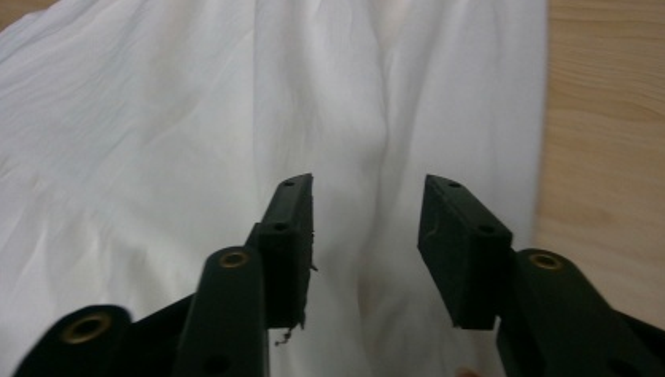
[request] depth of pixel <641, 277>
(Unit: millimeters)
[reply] 127 millimeters
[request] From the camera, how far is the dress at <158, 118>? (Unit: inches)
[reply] 8.1 inches
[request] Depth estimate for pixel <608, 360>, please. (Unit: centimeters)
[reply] 4.8 centimeters
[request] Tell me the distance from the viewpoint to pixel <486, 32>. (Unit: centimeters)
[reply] 20.1 centimeters
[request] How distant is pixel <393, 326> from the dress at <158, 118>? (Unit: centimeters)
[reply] 17.5 centimeters
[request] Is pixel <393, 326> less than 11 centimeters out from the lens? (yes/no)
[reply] no
